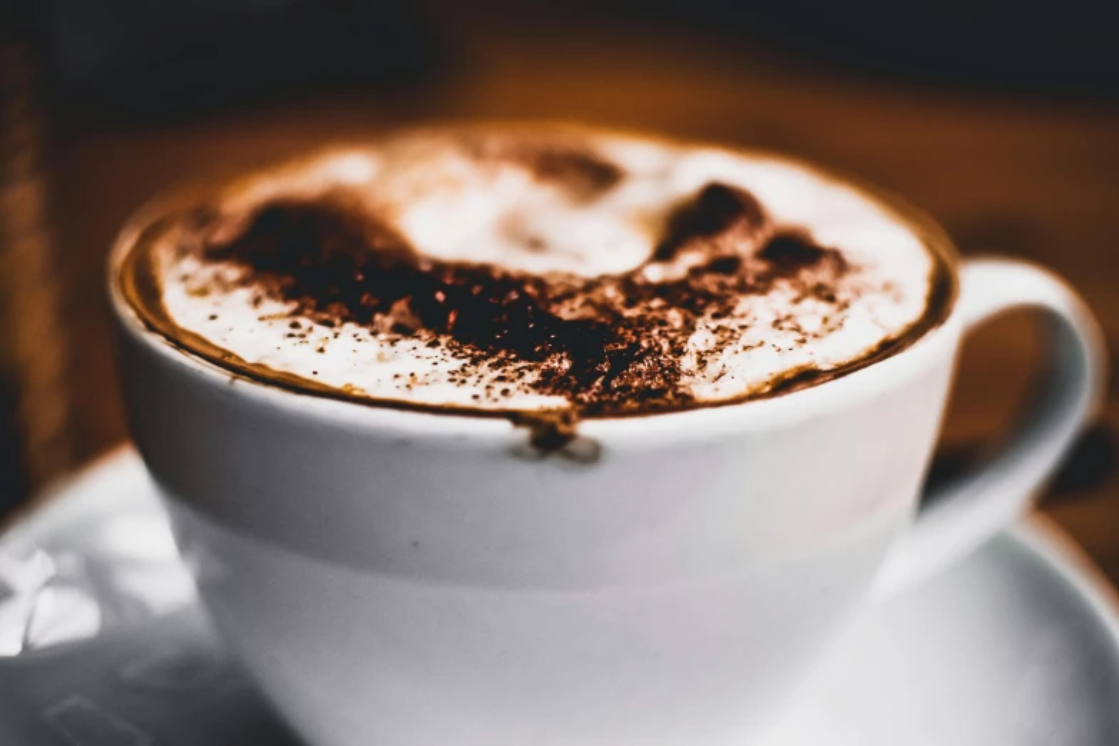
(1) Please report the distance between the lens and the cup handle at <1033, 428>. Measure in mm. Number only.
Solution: 232
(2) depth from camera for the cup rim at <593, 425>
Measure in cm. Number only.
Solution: 17.0
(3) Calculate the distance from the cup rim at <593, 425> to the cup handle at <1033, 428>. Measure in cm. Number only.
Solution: 8.8
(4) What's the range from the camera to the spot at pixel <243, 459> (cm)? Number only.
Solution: 18.1
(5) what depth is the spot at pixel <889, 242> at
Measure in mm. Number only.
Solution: 214
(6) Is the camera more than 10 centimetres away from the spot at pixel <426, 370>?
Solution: Yes.
